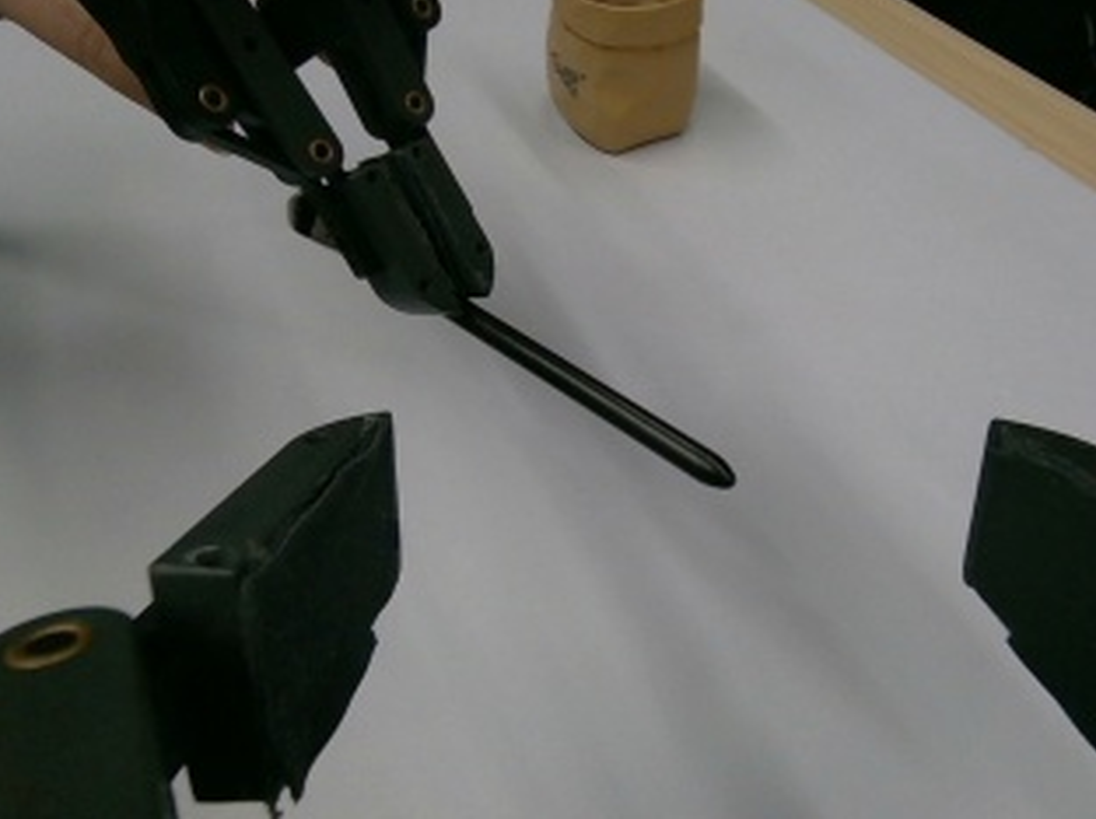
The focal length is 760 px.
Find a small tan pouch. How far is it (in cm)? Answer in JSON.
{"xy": [628, 22], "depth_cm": 33.9}
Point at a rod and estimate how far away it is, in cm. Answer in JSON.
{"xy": [688, 456], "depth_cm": 16.0}
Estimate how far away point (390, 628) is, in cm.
24.5
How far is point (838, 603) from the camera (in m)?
0.250
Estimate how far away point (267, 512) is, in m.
0.070
